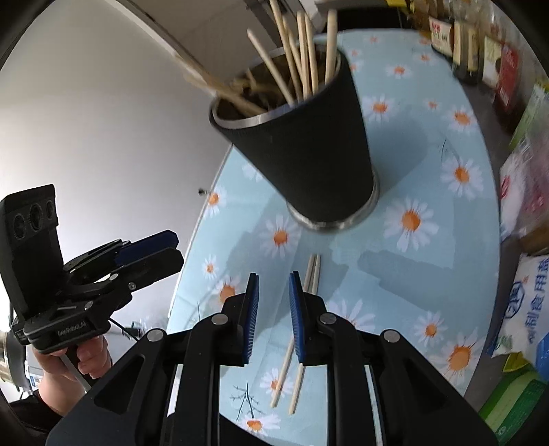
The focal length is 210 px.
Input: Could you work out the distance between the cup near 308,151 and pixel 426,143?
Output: Around 20.2cm, point to point.
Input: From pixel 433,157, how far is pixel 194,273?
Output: roughly 37.8cm
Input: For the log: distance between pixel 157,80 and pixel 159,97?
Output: I get 14.0cm.
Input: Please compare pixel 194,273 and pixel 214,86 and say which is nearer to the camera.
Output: pixel 214,86
